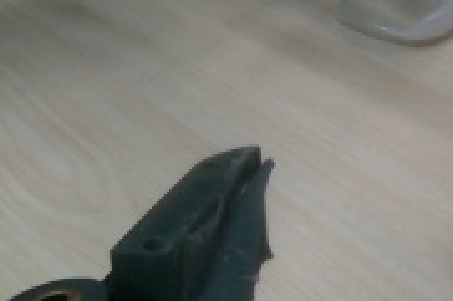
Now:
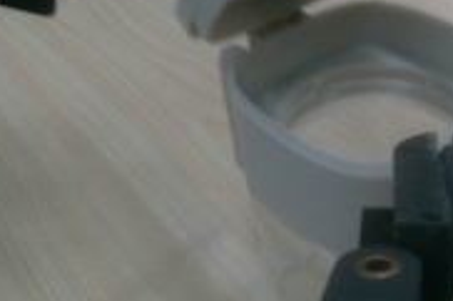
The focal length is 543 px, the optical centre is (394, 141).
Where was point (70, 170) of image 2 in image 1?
out of view
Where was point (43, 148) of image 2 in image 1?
out of view
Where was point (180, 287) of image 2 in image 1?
[260, 27]
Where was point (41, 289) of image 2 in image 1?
[153, 42]
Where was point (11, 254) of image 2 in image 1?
[121, 28]
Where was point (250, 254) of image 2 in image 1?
[308, 5]
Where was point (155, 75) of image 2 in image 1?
out of view
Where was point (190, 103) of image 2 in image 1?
out of view
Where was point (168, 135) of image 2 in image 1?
out of view
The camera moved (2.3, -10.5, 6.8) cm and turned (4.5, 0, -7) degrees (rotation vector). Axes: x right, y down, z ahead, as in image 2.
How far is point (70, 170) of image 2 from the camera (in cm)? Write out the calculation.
In image 1: out of view, so can't triangulate
Estimated depth ≈ 27.2 cm
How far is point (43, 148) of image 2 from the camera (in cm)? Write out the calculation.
In image 1: out of view, so can't triangulate
Estimated depth ≈ 28.4 cm
